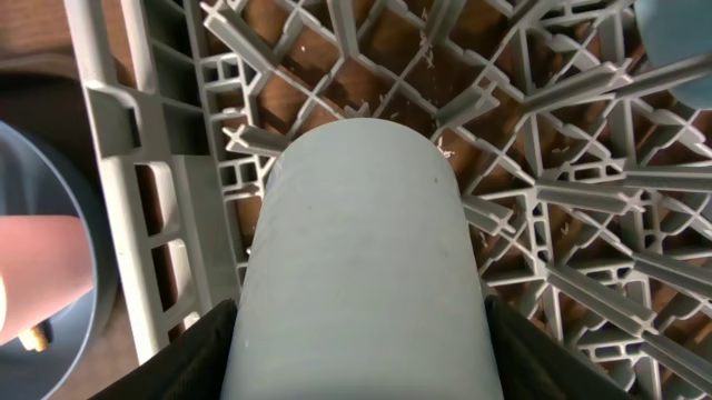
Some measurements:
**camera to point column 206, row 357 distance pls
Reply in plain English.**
3.2 in from the camera.

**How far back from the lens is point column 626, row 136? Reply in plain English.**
The depth is 8.5 in.

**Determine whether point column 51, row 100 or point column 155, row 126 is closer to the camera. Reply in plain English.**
Pretty sure it's point column 155, row 126.

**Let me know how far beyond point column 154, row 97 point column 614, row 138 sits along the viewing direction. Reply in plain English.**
Point column 614, row 138 is farther by 1.5 in.

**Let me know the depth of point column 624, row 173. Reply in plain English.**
About 8.5 in.

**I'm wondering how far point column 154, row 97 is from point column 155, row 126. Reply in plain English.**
Around 0.6 in, point to point.

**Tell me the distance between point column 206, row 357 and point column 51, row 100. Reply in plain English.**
About 10.5 in, straight-line.

